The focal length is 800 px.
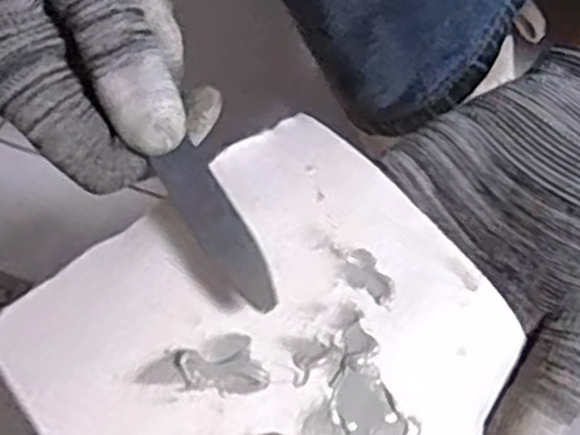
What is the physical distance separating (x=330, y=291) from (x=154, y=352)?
5.3 centimetres

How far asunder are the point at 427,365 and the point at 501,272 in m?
0.04

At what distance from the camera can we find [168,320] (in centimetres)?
24.2

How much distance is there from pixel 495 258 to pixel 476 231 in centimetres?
1.1

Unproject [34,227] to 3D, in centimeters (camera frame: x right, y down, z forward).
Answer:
(-13.6, 0.3, 45.8)

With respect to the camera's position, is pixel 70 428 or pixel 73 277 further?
pixel 73 277

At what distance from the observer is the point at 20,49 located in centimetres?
24.3

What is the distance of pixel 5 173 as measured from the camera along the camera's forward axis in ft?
1.59

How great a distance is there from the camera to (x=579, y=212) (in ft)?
0.80

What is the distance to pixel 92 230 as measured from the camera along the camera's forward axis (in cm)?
45.1

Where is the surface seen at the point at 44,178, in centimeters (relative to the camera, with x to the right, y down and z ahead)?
(-13.6, -2.4, 47.4)

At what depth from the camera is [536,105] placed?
262 millimetres

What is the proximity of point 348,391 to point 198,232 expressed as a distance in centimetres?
6.3

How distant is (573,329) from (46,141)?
169 mm

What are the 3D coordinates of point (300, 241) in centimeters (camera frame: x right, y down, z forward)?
(0.4, 0.7, 25.1)

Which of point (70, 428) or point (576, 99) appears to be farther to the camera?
point (576, 99)

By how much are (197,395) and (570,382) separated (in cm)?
11.0

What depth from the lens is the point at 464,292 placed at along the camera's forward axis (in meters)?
0.25

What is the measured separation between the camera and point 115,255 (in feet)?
0.84

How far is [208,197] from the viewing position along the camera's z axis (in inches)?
9.68

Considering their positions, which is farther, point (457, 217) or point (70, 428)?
point (457, 217)
